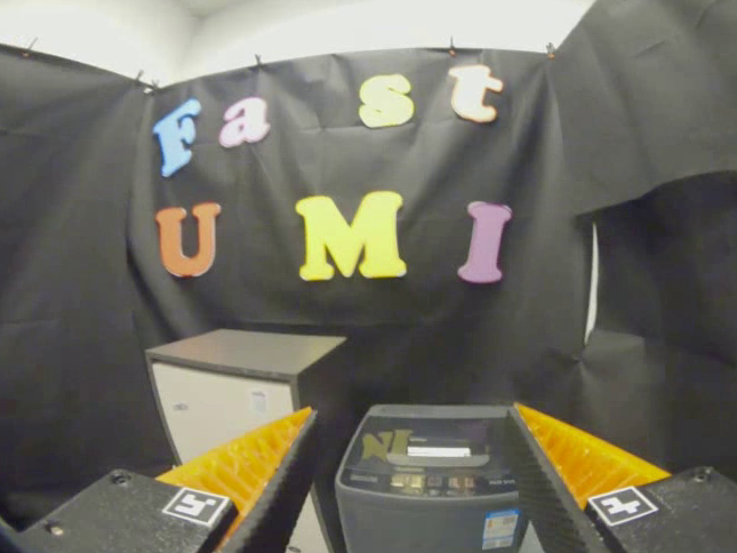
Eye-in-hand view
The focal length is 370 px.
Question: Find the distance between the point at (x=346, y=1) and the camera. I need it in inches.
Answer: 43.2 inches

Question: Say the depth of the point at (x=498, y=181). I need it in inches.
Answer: 41.1 inches

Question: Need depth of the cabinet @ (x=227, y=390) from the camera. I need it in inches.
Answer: 24.0 inches

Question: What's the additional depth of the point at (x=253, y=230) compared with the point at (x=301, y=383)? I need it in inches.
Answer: 24.4 inches

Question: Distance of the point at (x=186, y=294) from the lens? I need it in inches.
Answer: 51.8 inches

